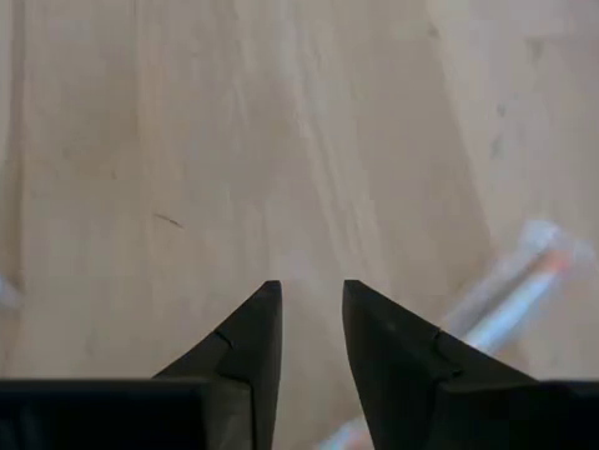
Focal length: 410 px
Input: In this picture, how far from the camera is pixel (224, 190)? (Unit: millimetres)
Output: 163
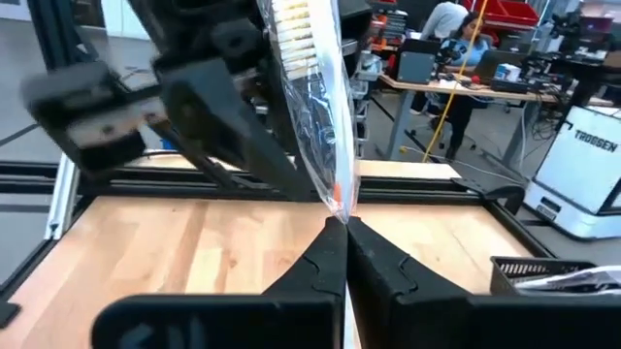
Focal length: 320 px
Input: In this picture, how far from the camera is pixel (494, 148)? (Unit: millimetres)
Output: 3169
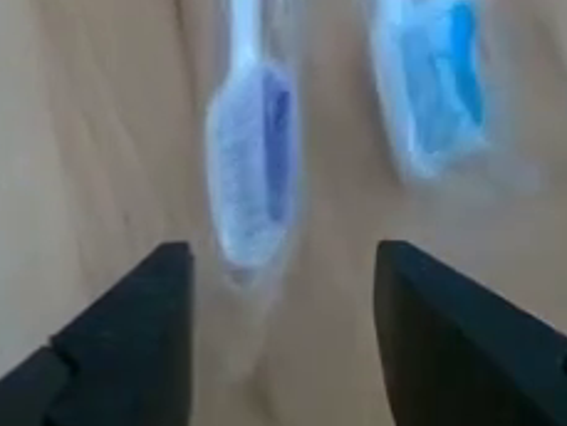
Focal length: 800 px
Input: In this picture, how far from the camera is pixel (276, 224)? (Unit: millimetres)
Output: 137
